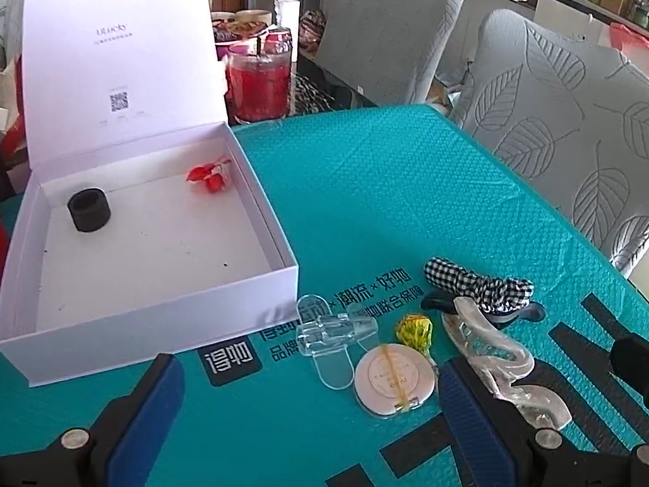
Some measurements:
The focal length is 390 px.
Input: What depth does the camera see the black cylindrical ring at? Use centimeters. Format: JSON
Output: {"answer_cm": 32.4}
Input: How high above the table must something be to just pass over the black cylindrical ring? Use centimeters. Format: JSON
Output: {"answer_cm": 2.7}
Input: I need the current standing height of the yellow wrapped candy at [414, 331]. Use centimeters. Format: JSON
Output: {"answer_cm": 2.4}
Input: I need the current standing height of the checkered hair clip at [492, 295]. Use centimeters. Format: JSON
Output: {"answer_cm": 5.4}
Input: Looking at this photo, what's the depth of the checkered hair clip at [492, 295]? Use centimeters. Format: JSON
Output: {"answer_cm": 25.7}
